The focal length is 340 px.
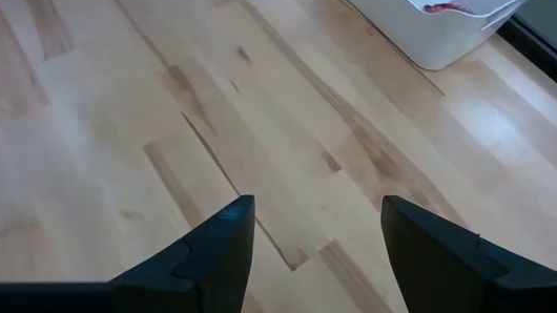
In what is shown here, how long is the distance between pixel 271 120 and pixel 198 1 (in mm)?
168

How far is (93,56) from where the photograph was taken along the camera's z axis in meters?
0.33

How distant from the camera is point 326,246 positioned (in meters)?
0.26

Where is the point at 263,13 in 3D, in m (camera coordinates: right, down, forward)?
(-0.016, -0.156, 0.372)

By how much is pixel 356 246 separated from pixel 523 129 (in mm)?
217

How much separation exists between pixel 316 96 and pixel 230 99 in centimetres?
8.2

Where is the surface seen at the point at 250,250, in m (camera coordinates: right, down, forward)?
(-0.008, 0.027, 0.097)

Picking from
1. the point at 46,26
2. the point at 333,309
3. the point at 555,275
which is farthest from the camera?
the point at 46,26

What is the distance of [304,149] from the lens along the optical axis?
30.0 cm

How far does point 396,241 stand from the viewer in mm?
95

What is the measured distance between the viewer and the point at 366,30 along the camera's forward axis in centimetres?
37.1

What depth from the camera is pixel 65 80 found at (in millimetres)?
316

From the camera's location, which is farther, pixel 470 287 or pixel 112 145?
pixel 112 145

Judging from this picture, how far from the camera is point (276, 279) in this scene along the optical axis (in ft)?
0.82

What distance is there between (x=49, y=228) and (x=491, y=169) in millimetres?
370

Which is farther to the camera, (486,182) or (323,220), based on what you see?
(486,182)

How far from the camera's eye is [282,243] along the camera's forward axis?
0.26 m

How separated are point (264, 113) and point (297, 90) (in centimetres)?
4.2

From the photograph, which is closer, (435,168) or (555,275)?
(555,275)

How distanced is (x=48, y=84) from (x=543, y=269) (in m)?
0.37

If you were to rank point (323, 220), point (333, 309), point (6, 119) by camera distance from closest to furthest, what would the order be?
point (333, 309) → point (323, 220) → point (6, 119)

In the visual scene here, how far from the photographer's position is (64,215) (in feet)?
0.86

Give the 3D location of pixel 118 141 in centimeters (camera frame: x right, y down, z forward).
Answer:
(-13.4, -1.3, 29.2)
